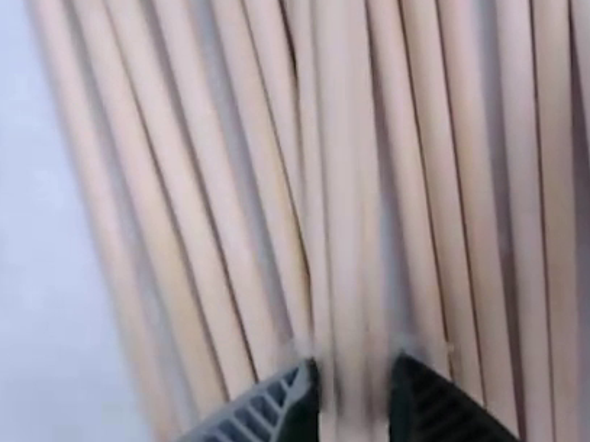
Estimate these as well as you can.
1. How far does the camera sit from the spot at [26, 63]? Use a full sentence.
Relative to the camera, the spot at [26, 63] sits at a depth of 5.3in.
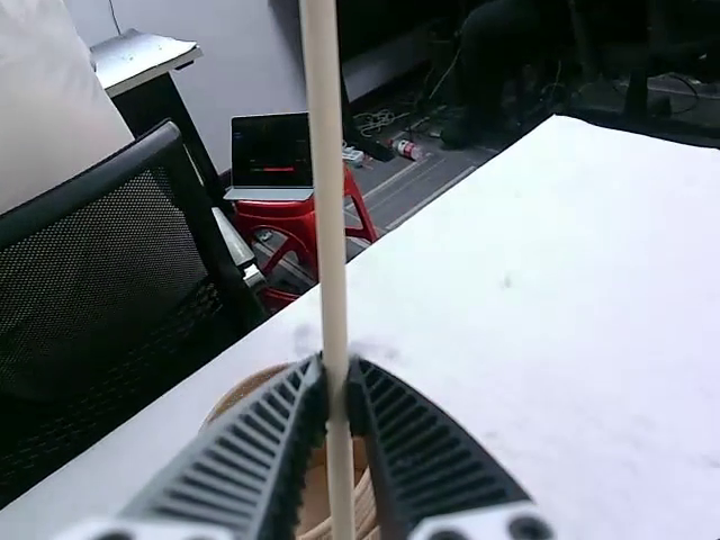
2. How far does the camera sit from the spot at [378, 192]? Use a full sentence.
Relative to the camera, the spot at [378, 192] sits at a depth of 87.8in.
